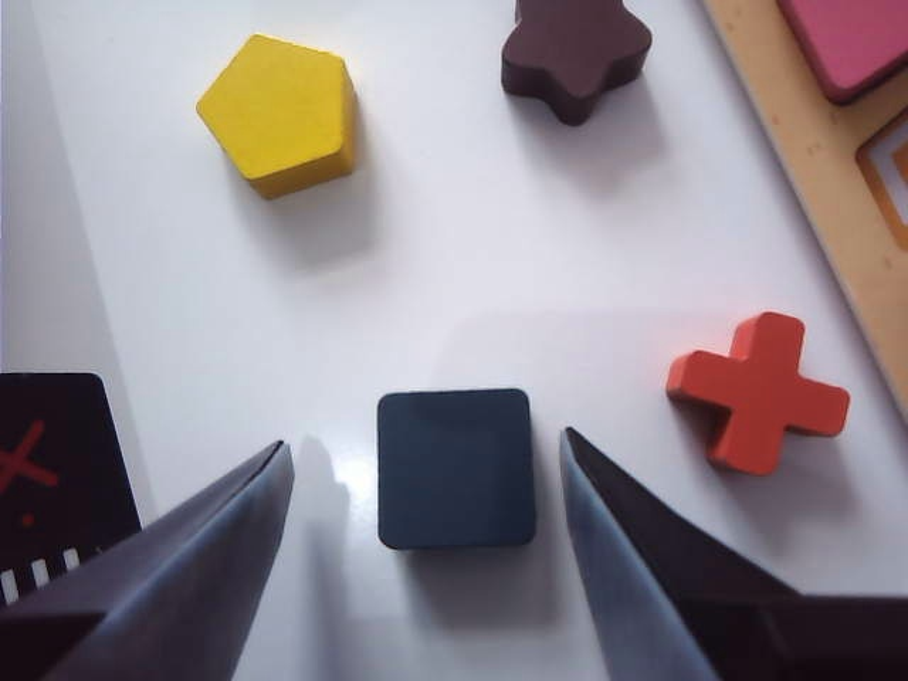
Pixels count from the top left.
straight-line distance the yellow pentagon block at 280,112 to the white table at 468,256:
5.4 cm.
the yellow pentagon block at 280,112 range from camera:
14.7 cm.
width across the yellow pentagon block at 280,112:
3.4 cm.
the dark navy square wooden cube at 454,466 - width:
3.3 cm.
